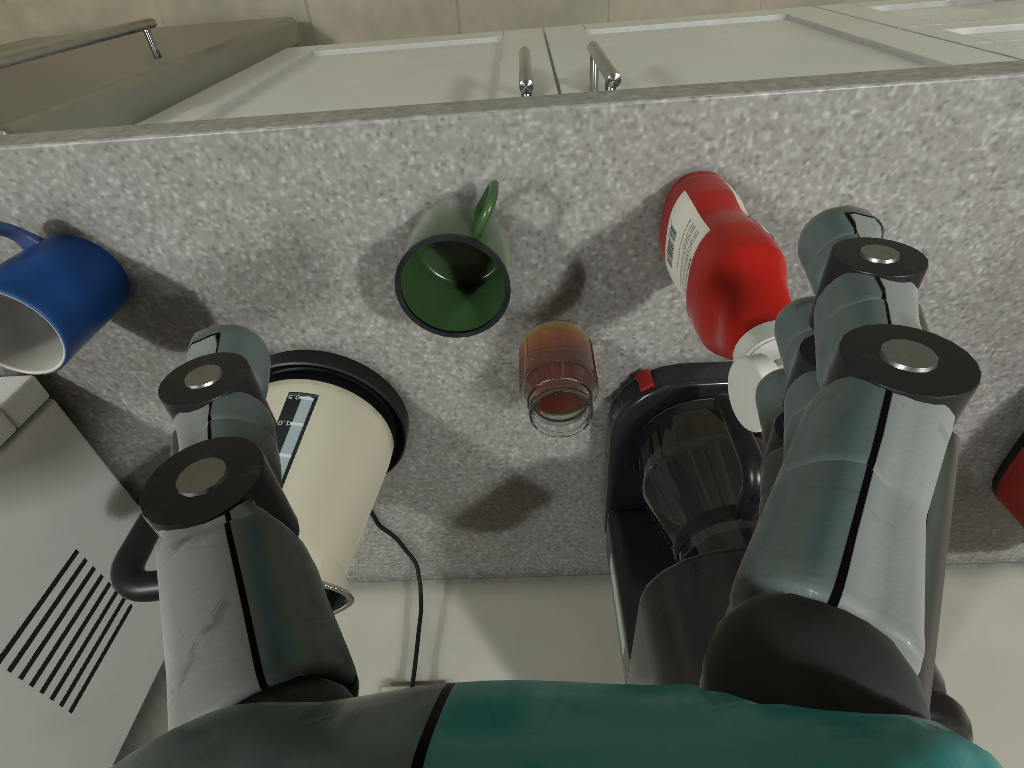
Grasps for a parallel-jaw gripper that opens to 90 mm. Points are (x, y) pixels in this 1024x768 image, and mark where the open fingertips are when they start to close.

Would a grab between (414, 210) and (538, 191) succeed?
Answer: No

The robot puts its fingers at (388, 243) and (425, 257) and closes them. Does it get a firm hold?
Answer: Yes

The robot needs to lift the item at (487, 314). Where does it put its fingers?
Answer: [[393, 253], [510, 238]]

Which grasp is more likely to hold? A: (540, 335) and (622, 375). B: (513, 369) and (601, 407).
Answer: B

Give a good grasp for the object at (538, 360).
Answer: [[516, 369], [599, 405]]

